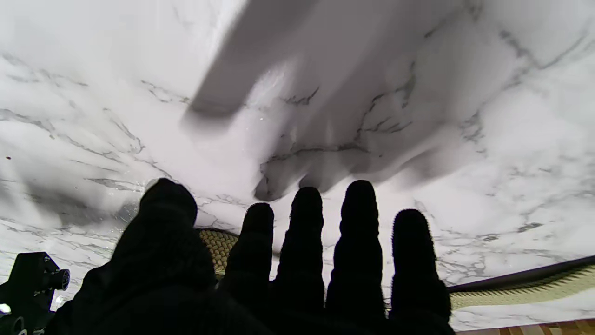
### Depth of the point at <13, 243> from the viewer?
11.9 in.

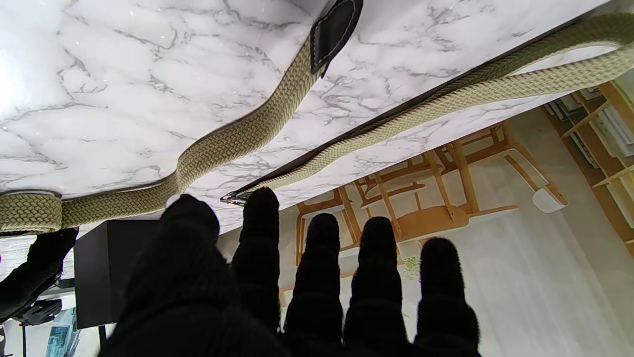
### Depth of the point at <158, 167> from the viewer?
11.1 in.

